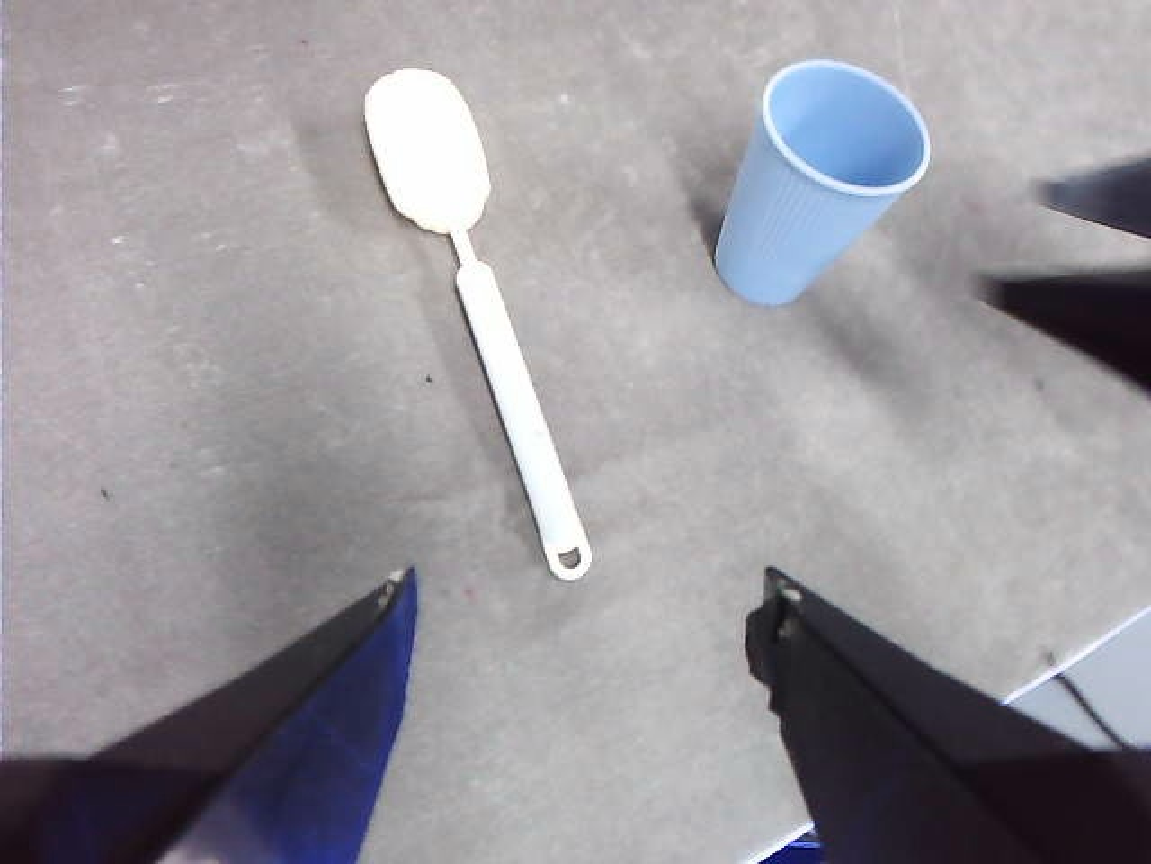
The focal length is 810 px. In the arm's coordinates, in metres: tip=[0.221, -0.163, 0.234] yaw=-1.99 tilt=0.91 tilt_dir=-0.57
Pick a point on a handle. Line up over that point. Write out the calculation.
Handle: at (558, 521)
Spot straight below the gripper: (485, 790)
Offset right in the image ≈ 0.025 m
Offset up in the image ≈ 0.111 m
Image right, in the arm's axes = (cos(yaw), sin(yaw)) = (cos(-1.99), sin(-1.99)) = (-0.407, -0.913)
Image up, in the arm's axes = (-sin(yaw), cos(yaw)) = (0.913, -0.407)
Move = offset right × image right + offset up × image up = 0.025 × (-0.407, -0.913) + 0.111 × (0.913, -0.407) = (0.091, -0.068) m
Target = tip + move = (0.221, -0.163) + (0.091, -0.068) = (0.312, -0.231) m
Distance to move = √(0.091² + (-0.068)²) = 0.114 m
Lined up to begin with (within 0.02 m)? 0.114 ≥ 0.02, so no
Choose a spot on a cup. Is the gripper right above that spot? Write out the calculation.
Cup: at (840, 144)
Spot straight below the gripper: (485, 790)
Offset right in the image ≈ 0.156 m
Offset up in the image ≈ 0.296 m
Image right, in the arm's axes = (cos(yaw), sin(yaw)) = (cos(-1.99), sin(-1.99)) = (-0.407, -0.913)
Image up, in the arm's axes = (-sin(yaw), cos(yaw)) = (0.913, -0.407)
Move = offset right × image right + offset up × image up = 0.156 × (-0.407, -0.913) + 0.296 × (0.913, -0.407) = (0.207, -0.263) m
Target = tip + move = (0.221, -0.163) + (0.207, -0.263) = (0.428, -0.426) m
Distance to move = √(0.207² + (-0.263)²) = 0.335 m
Lined up (within 0.02 m)? 0.335 ≥ 0.02, so no
